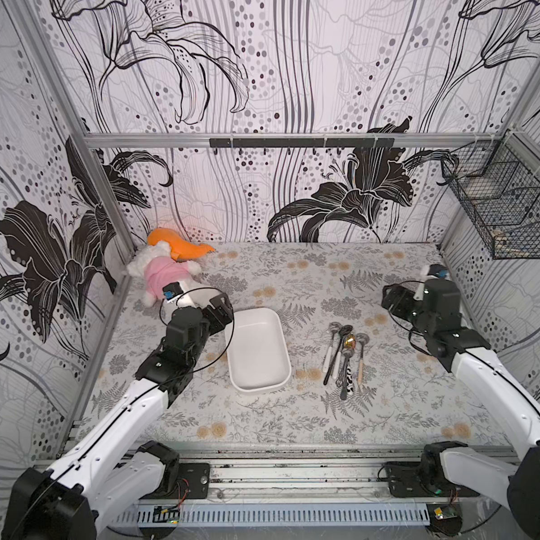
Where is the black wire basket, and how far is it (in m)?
(514, 201), 0.900 m
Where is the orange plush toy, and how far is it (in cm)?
(180, 248), 117.4 cm
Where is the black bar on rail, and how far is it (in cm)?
(228, 142), 92.7 cm
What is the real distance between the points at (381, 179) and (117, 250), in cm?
95.4
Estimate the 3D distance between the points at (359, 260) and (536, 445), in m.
0.82
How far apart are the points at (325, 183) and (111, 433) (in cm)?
90.9
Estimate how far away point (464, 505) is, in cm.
71.6
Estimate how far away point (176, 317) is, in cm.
59.8
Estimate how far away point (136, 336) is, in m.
1.01
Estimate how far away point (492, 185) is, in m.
0.91
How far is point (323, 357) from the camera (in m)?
0.95
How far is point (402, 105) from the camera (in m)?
0.89
